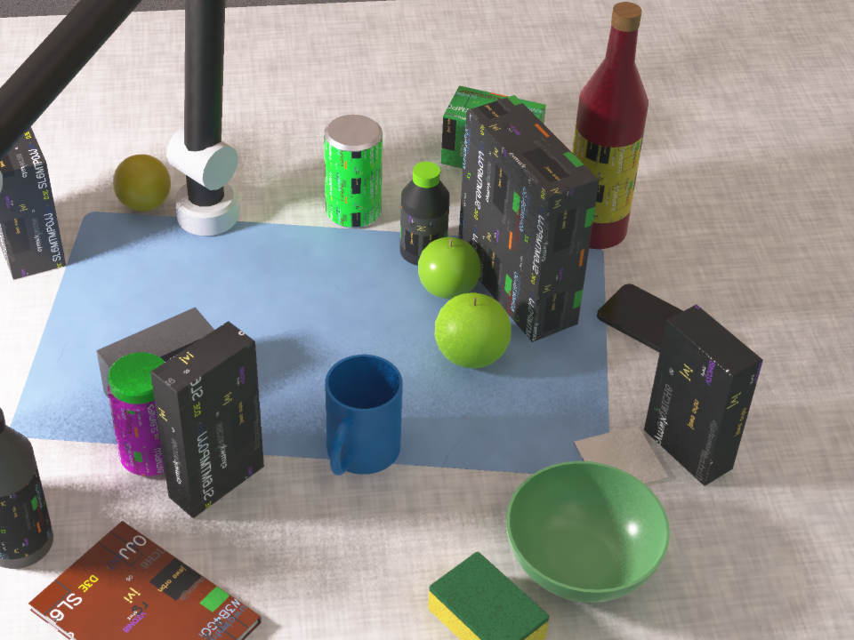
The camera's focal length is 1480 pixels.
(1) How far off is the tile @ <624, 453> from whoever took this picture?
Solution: Approximately 1.50m.
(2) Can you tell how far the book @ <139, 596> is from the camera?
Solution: Somewhere near 1.35m.
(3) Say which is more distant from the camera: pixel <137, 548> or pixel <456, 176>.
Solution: Pixel <456, 176> sits farther back.
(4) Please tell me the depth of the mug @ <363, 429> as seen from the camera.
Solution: I'd say 1.43m.
